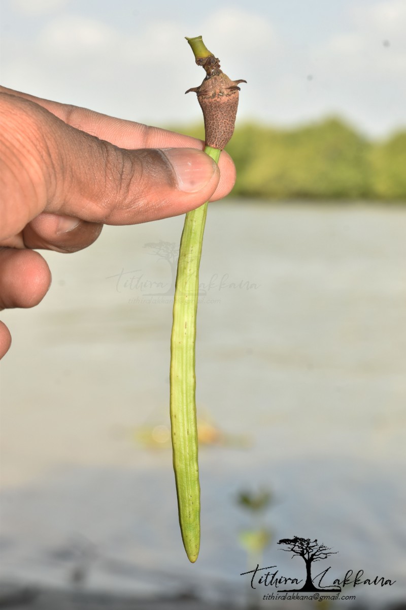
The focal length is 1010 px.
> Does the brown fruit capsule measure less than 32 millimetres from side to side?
yep
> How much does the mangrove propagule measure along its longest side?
around 169 millimetres
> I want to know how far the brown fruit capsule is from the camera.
around 338 millimetres
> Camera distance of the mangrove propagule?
around 328 millimetres
